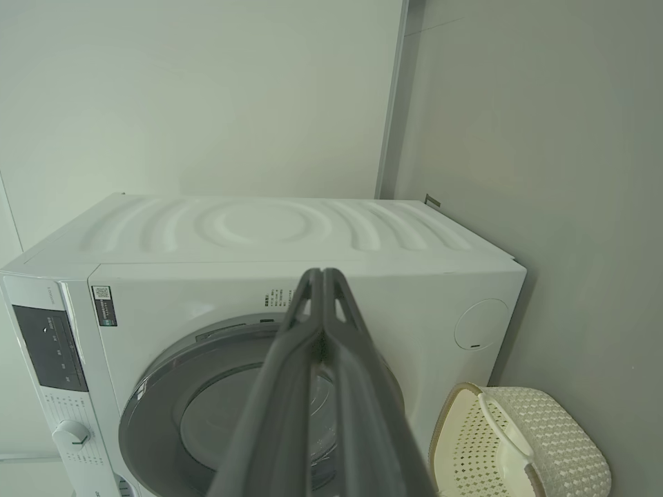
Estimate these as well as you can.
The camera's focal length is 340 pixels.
Looking through the camera, point <552, 275> is about 548 millimeters away.
Of point <601, 306> and point <190, 123>, the more distant from the viewpoint is point <190, 123>.
Of point <155, 303> and point <274, 35>, the camera is farther from point <274, 35>.
Looking through the camera, point <340, 148> is about 1039 millimeters away.
A string stretched from point <274, 35> to point <155, 303> would measure 790 millimeters.
From the lens, point <423, 30> is about 1007 millimeters away.
